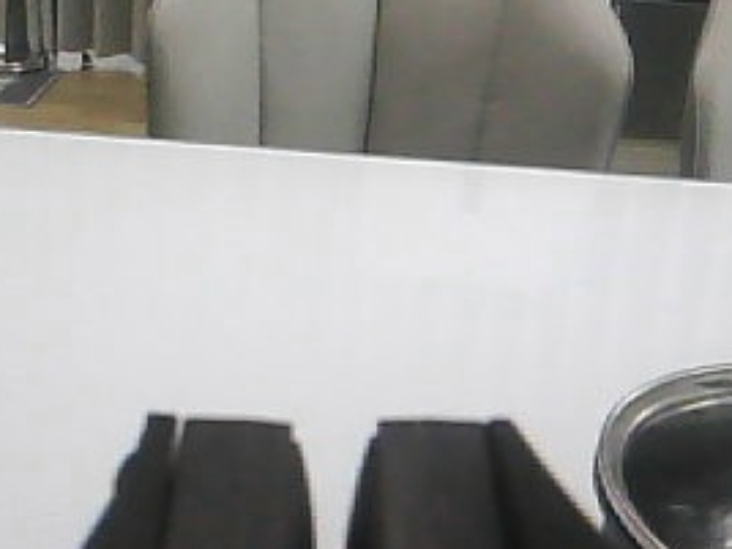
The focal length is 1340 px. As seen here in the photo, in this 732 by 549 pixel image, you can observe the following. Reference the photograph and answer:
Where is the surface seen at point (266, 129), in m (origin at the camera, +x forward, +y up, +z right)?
(1.372, 0.149, -0.103)

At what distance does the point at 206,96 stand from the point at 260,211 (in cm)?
52.6

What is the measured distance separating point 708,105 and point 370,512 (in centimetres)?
124.0

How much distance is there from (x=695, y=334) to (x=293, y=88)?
0.757m

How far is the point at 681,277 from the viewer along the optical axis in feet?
2.509

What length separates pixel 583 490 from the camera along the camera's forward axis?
53.7cm

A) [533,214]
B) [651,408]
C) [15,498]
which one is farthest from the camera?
[533,214]

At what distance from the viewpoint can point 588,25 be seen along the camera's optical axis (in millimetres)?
1313

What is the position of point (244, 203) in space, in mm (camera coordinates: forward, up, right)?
(815, 43, -74)

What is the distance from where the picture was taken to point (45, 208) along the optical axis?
773 millimetres

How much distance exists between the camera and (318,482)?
524 mm

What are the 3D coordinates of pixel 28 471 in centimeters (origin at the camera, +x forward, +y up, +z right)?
(51.4, -7.5, -12.9)

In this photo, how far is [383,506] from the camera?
0.103 m

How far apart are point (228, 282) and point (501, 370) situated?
158 millimetres

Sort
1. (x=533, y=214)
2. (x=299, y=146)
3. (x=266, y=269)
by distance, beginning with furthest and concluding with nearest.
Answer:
(x=299, y=146) > (x=533, y=214) > (x=266, y=269)

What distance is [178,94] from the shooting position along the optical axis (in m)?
1.285

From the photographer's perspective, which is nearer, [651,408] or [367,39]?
[651,408]

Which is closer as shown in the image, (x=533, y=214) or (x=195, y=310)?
(x=195, y=310)

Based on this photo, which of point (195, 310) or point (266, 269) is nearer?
point (195, 310)

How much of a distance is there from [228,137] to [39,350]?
0.748 meters

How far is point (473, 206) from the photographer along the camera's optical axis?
849 mm

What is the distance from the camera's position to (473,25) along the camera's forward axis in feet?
4.493

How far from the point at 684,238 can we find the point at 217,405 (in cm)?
37.0
